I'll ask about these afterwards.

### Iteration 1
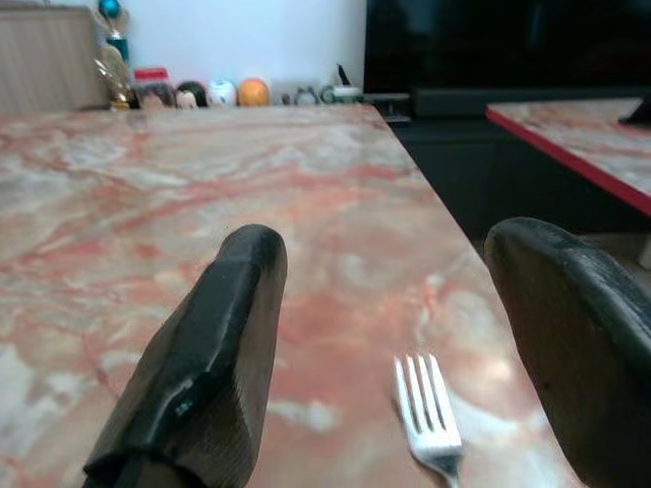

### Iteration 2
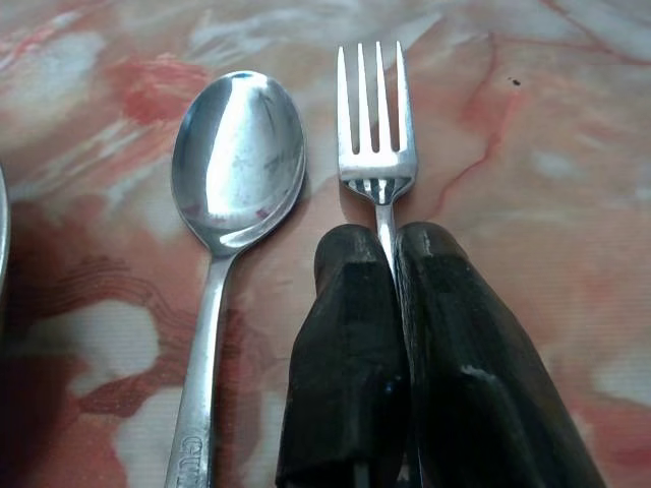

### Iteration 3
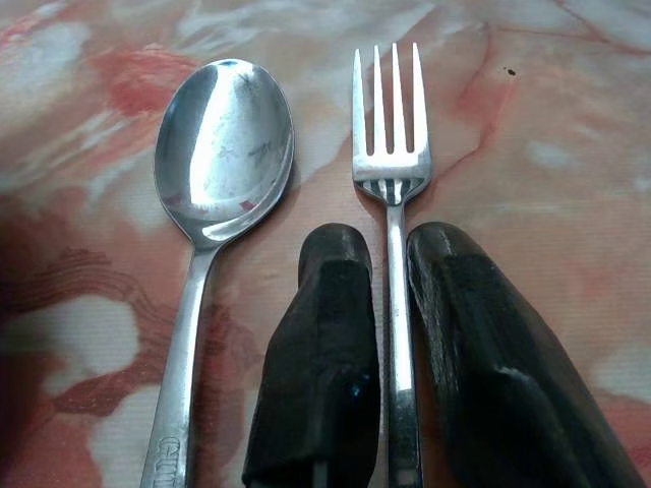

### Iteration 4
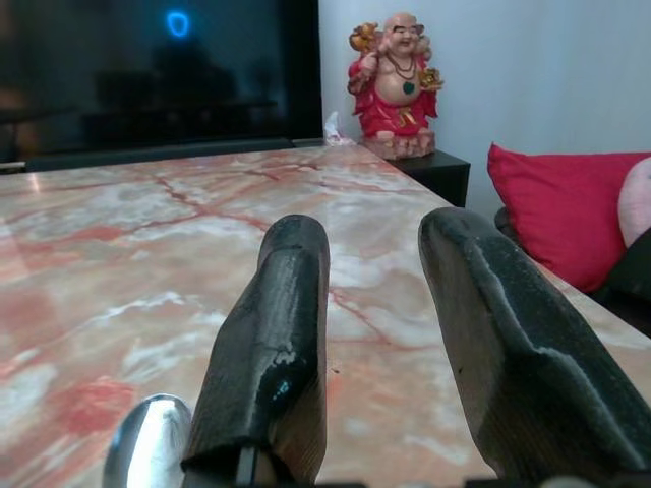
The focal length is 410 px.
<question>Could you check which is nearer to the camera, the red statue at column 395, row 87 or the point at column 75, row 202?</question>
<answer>Of the point at column 75, row 202 and the red statue at column 395, row 87, the one nearer the lens is the point at column 75, row 202.</answer>
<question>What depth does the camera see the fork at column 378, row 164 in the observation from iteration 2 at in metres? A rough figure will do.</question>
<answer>The fork at column 378, row 164 in the observation from iteration 2 has a depth from the camera of 0.13 m.</answer>
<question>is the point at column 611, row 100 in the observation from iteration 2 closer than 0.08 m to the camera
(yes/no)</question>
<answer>no</answer>
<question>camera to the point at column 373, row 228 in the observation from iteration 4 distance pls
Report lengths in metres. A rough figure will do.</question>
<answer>From the lens, the point at column 373, row 228 in the observation from iteration 4 is about 0.44 m away.</answer>
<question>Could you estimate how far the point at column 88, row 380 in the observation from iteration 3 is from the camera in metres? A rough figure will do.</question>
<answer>The camera is separated from the point at column 88, row 380 in the observation from iteration 3 by 0.10 m.</answer>
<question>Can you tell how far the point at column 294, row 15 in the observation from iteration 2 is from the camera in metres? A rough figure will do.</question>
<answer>The depth of the point at column 294, row 15 in the observation from iteration 2 is 0.19 m.</answer>
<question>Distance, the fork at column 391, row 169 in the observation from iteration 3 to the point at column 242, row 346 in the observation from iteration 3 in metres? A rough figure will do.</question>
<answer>Measured in 3D, the distance from the fork at column 391, row 169 in the observation from iteration 3 to the point at column 242, row 346 in the observation from iteration 3 is 0.07 m.</answer>
